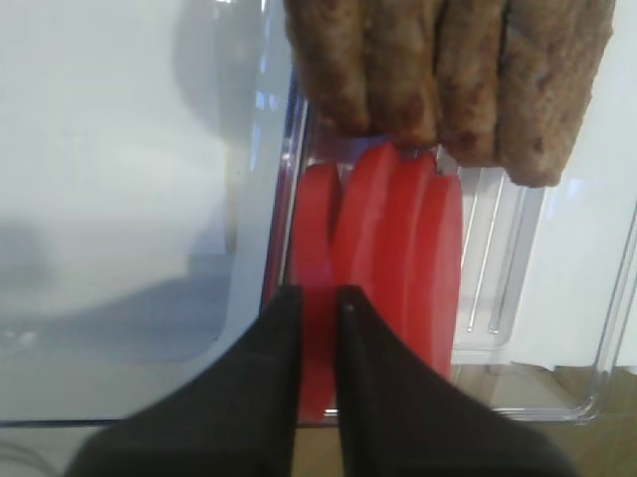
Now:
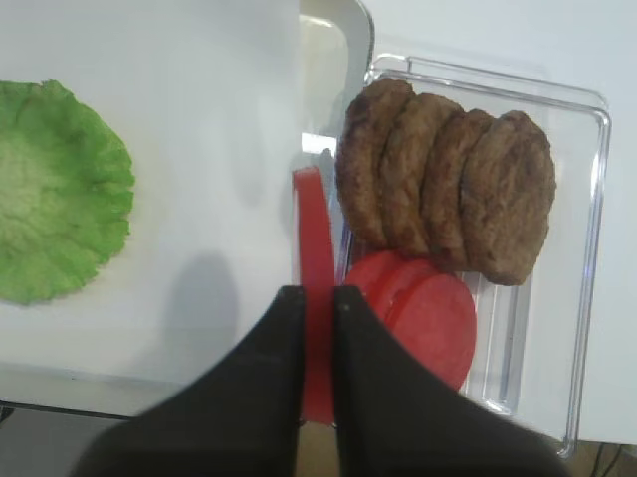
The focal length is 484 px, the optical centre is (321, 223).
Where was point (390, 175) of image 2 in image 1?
out of view
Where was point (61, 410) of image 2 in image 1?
out of view
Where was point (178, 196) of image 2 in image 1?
out of view
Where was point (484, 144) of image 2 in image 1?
out of view
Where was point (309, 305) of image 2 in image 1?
on the gripper
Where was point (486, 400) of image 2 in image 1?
[472, 332]
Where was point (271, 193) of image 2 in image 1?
[155, 26]
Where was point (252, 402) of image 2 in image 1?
on the gripper
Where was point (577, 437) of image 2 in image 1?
[572, 364]
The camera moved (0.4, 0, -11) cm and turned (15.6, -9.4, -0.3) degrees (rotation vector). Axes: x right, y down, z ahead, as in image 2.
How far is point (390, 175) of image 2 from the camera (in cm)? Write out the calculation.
Same point in image 1: out of view, so can't triangulate
Estimated depth ≈ 23.1 cm
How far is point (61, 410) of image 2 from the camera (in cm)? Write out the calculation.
Same point in image 1: out of view, so can't triangulate
Estimated depth ≈ 25.4 cm
